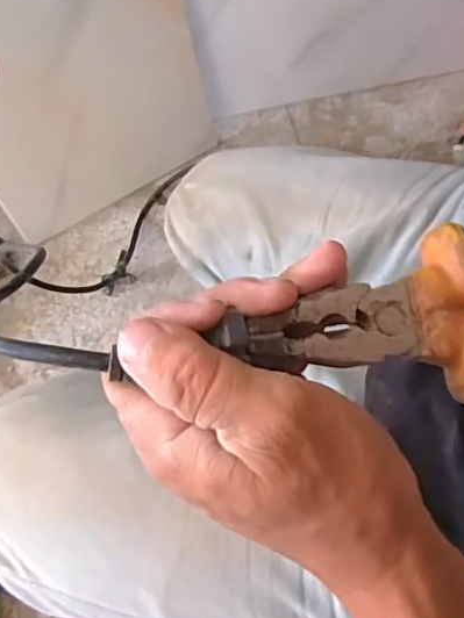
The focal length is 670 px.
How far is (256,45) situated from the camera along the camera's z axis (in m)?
0.719

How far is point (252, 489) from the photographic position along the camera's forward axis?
22.0 centimetres

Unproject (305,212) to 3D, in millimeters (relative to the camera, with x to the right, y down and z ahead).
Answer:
(62, -83, 554)

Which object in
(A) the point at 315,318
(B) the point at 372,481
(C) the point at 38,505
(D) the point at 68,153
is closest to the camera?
(B) the point at 372,481

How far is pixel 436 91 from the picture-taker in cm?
82.3

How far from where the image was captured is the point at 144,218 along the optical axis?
76.9 cm

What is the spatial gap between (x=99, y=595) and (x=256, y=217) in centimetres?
30.2

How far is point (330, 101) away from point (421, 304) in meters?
0.617

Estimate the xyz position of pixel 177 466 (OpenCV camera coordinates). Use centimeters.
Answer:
(-1.7, 4.9, 22.9)

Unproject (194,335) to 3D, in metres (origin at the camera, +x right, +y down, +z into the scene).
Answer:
(-0.012, 0.007, 0.231)

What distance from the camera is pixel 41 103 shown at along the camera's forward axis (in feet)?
2.028

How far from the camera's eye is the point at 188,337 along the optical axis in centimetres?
23.0

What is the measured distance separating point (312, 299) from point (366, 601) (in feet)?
0.328

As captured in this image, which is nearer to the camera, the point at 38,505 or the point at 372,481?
the point at 372,481

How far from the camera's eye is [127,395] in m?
0.241

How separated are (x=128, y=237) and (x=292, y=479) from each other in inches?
23.04

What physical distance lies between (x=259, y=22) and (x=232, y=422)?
1.925ft

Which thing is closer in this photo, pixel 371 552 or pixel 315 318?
pixel 371 552

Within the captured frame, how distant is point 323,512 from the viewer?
218 mm

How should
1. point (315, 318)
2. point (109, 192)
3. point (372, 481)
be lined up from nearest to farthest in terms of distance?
1. point (372, 481)
2. point (315, 318)
3. point (109, 192)

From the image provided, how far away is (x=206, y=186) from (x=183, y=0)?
0.188m

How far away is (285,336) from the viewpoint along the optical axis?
0.249m
